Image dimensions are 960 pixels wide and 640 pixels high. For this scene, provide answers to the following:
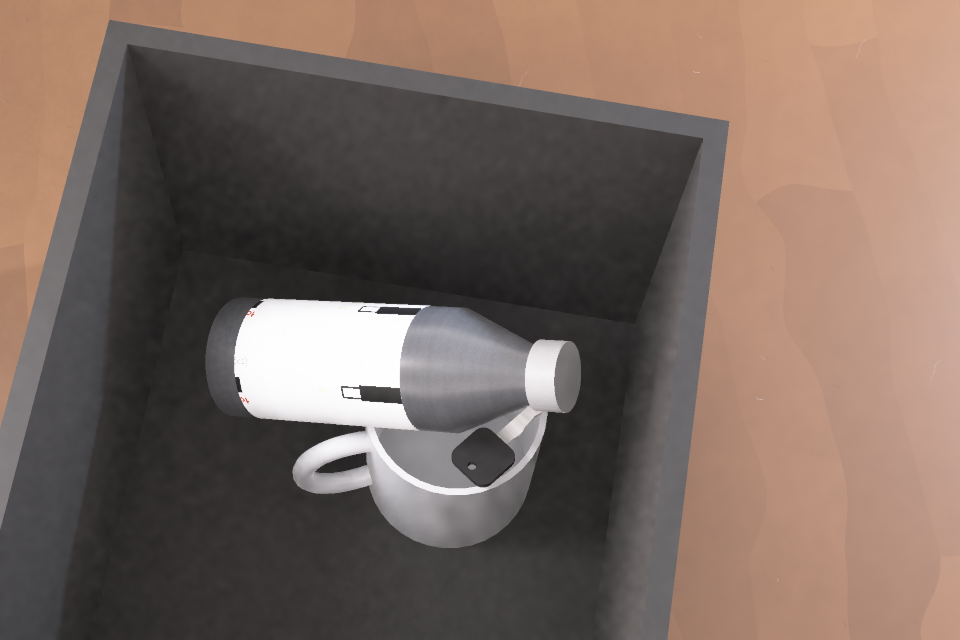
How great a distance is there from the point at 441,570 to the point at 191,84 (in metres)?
0.277

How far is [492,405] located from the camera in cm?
74.3

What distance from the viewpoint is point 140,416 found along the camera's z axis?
0.895 m

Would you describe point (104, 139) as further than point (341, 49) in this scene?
No

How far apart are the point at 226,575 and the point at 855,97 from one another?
1.420 ft

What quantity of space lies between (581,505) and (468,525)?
0.076 metres

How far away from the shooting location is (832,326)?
944 millimetres

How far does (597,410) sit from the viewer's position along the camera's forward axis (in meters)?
0.917

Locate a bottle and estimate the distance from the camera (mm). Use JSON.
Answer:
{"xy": [381, 365], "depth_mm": 748}

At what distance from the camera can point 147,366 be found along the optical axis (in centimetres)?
89.2

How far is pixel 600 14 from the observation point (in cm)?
100.4

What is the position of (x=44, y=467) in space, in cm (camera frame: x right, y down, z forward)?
(-17.4, 5.9, 71.3)

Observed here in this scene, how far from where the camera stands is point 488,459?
2.604 ft

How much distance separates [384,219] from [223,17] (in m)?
0.203

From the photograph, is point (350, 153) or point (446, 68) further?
point (446, 68)

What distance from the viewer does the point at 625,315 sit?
92.6 centimetres

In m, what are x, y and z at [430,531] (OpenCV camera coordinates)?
(-0.024, 0.102, 0.861)

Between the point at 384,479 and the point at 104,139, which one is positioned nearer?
the point at 104,139
